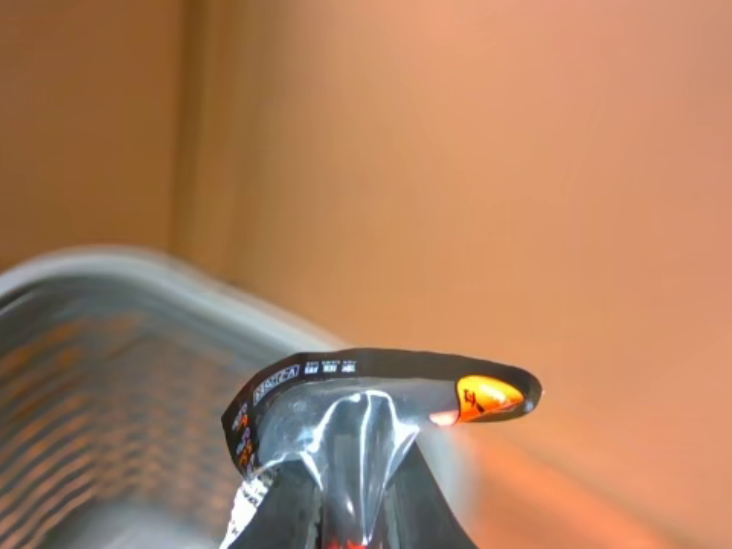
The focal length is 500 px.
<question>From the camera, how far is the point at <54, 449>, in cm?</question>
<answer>Around 38.1cm.</answer>
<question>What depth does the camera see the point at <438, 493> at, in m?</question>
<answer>I'd say 0.067m.</answer>
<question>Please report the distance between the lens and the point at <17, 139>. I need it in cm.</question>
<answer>I'd estimate 40.4cm.</answer>
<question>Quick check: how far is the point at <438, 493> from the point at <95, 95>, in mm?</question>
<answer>That's roughly 507mm.</answer>
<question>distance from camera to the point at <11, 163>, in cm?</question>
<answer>Roughly 40.6cm.</answer>
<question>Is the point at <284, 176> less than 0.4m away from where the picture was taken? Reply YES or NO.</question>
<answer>NO.</answer>
